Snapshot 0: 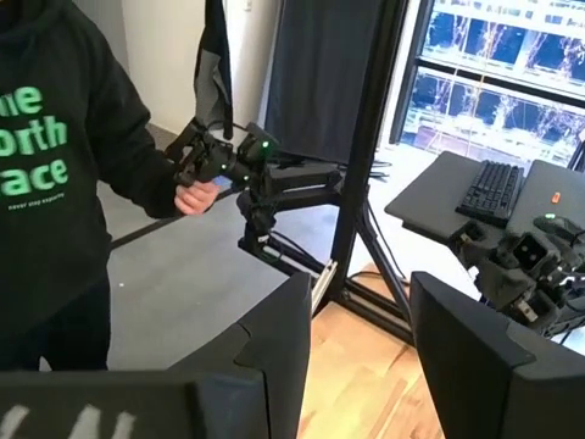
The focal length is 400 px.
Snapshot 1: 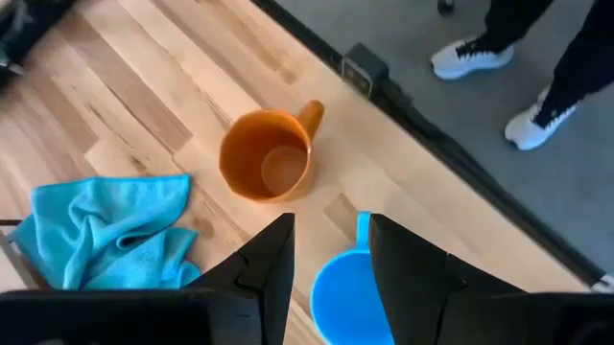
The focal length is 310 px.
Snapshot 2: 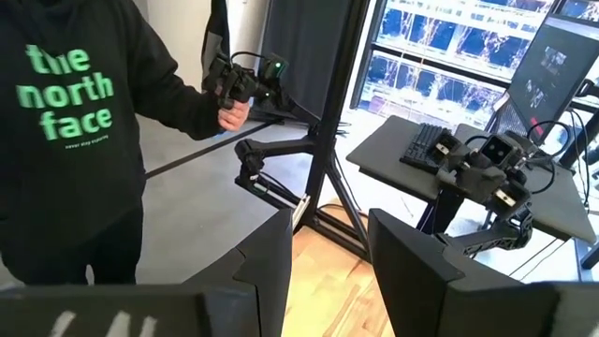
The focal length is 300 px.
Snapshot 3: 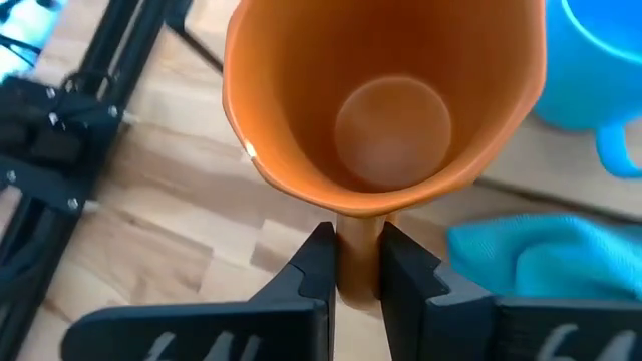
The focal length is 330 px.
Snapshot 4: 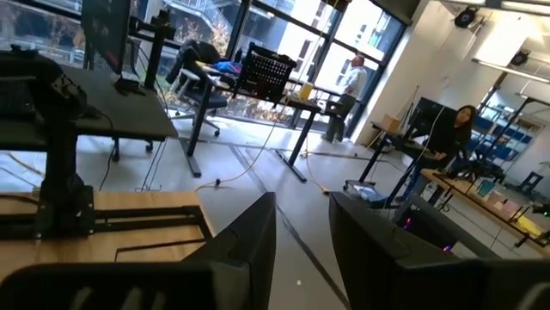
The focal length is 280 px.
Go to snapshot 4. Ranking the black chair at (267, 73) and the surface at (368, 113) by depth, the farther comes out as the surface at (368, 113).
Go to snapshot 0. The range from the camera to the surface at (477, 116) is 3.21m.
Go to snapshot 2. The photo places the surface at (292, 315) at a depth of 0.67m.
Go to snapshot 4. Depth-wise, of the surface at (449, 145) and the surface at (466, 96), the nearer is the surface at (449, 145).
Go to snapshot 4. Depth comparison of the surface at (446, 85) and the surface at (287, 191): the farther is the surface at (446, 85).
